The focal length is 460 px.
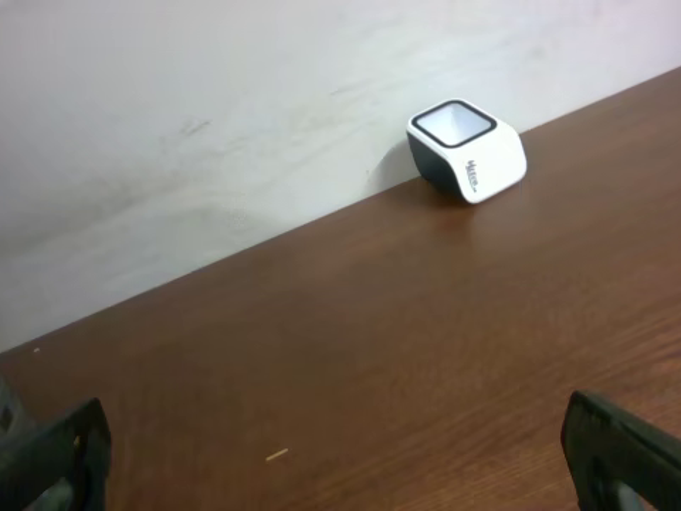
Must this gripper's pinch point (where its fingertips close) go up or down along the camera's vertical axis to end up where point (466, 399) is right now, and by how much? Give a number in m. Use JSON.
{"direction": "down", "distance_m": 0.063}

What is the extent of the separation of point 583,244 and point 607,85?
38.2 cm

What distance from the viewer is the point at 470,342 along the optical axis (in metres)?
0.349

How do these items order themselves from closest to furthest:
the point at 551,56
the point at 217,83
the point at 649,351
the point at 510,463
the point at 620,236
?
1. the point at 510,463
2. the point at 649,351
3. the point at 620,236
4. the point at 217,83
5. the point at 551,56

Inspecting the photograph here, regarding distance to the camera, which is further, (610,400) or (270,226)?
(270,226)

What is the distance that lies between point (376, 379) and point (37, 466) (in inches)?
11.46

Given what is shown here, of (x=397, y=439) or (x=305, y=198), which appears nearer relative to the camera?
(x=397, y=439)

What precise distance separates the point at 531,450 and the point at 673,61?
2.180 feet

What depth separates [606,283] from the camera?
35.1 cm

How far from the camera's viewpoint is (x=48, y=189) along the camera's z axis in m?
0.563

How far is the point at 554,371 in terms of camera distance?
0.991 feet

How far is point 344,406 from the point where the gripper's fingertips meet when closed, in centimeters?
25.5

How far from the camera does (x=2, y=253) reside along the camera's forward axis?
0.582 m

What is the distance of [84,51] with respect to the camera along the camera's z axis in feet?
1.680

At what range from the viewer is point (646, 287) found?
0.334 m

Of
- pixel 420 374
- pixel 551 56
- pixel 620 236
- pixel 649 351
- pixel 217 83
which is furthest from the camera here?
pixel 551 56

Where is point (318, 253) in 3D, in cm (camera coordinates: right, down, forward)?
(-2.7, -0.3, 55.9)

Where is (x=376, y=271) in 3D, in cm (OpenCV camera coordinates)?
(3.7, 1.7, 47.8)

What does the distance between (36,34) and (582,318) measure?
1.985ft

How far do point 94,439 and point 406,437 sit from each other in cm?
23.9

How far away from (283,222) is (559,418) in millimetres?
446

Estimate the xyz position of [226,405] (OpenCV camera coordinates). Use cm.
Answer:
(-9.6, 12.6, 38.5)

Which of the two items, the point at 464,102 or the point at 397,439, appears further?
the point at 464,102

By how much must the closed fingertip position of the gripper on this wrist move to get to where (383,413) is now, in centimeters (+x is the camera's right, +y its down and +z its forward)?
(3.1, 7.6, 22.6)

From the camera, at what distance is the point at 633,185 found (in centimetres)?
44.8

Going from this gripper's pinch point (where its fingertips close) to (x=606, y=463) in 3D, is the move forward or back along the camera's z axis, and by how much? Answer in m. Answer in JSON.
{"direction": "back", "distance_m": 0.019}

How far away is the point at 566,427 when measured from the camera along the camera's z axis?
9.2 cm
